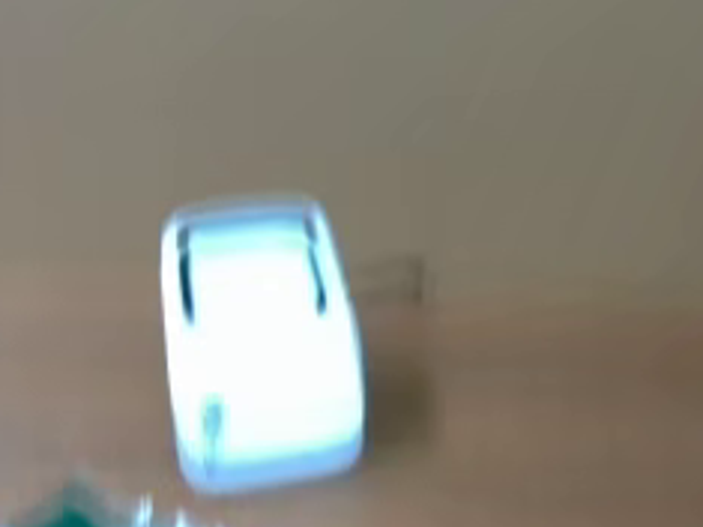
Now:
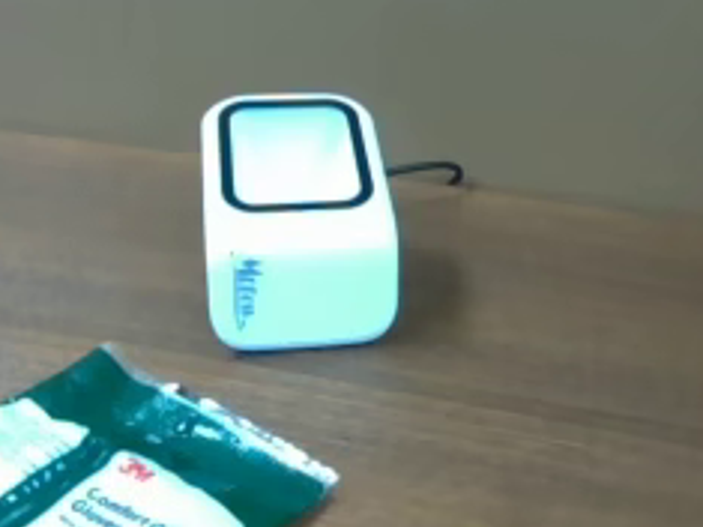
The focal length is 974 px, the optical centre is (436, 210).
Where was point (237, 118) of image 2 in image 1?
[195, 238]
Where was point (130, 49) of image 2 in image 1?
[96, 176]
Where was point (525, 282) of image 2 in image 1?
[496, 384]
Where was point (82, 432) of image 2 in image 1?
out of view
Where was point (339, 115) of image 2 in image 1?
[302, 232]
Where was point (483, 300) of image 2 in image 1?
[455, 406]
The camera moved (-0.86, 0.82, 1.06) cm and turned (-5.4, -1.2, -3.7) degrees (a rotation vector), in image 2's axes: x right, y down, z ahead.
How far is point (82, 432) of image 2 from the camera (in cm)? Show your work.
In image 1: out of view, so can't triangulate
Depth by eye ≈ 38.3 cm
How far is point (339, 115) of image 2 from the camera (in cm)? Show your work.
In image 1: (302, 232)
Lens distortion: small
Corrected for the turn = (302, 232) rotated by (5.4, 1.2, 3.7) degrees = (324, 132)
Parallax in y = 132 − 115 = 17 px
Pixels from centre = 132 − 210 = -78 px
Depth = (focal length × move down − pixels from centre × move ahead) / parallax = (974 × 0.82 − (-78) × 1.06) / 17 = (798.68 − (-82.68)) / 17 = 881.36 / 17 = 51.8 cm
